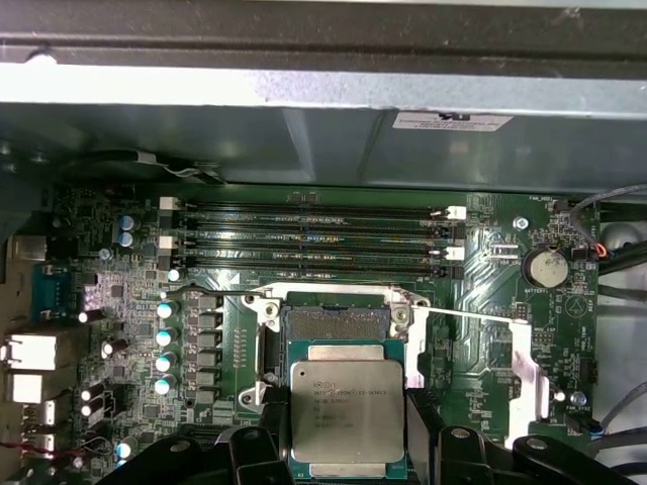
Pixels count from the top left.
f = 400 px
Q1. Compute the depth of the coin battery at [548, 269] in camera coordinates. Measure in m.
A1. 0.21 meters

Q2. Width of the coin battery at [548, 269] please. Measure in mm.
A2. 24 millimeters

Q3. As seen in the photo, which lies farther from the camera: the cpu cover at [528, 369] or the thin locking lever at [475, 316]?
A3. the thin locking lever

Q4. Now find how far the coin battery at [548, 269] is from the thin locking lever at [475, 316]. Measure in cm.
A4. 5 centimeters

